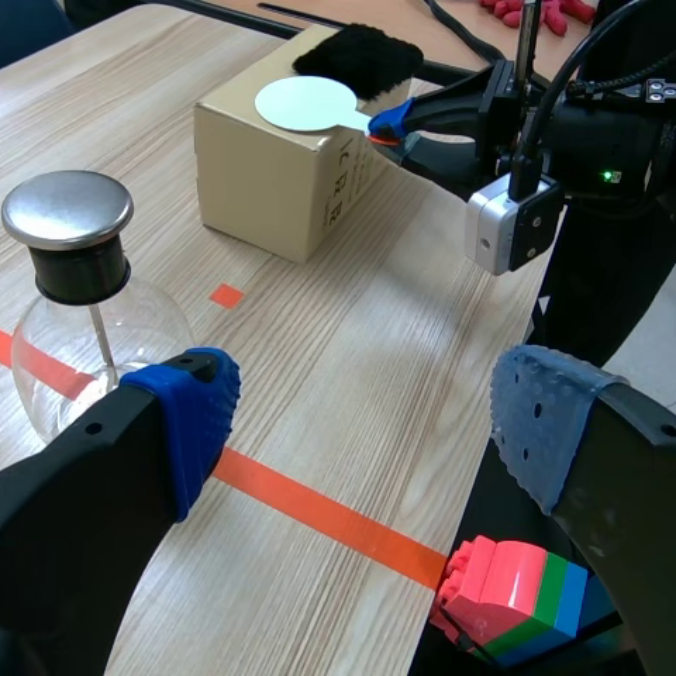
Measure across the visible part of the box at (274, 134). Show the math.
Physical span ≈ 13.4 cm
Opposite edges: (235, 76), (335, 227)
Span in pixels = sqrt((335 - 235)^2 + (227 - 76)^2) = 181 px
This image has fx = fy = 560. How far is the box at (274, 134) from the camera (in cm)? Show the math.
Distance from the camera = focal length * physical span / span in pixels = 560 * 13.4 / 181 = 41.5 cm
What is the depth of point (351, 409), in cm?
35.3
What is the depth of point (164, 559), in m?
0.285
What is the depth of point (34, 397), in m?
0.264
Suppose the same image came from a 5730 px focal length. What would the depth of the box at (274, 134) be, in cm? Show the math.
Distance from the camera = focal length * physical span / span in pixels = 5730 * 13.4 / 181 = 424.2 cm
